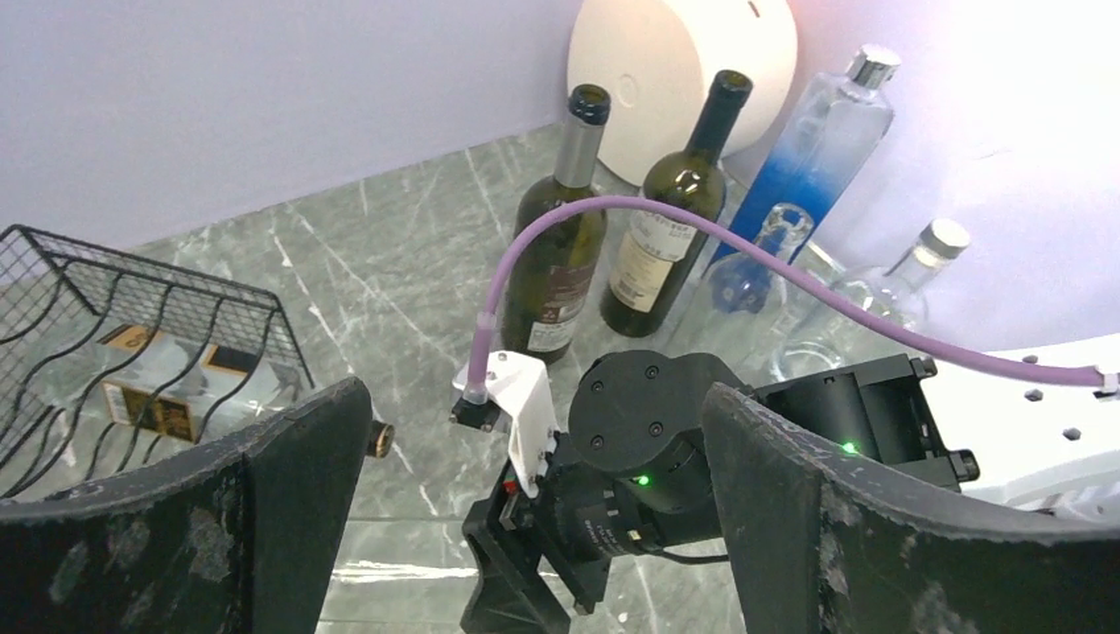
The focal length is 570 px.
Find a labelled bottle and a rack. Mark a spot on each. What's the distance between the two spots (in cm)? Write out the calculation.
Labelled bottle: at (841, 115), depth ≈ 47.0 cm
Rack: at (91, 296), depth ≈ 47.5 cm
Difference in the image plane ≈ 64.7 cm
Depth difference = 47.5 - 47.0 = 0.5 cm
Distance = √(difference in the image plane² + depth difference²) = √(64.7² + 0.5²) = 64.7 cm
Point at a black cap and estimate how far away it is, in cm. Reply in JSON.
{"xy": [589, 102], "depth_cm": 37.4}
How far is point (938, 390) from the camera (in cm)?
24.6
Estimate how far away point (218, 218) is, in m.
0.63
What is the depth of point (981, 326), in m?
0.70
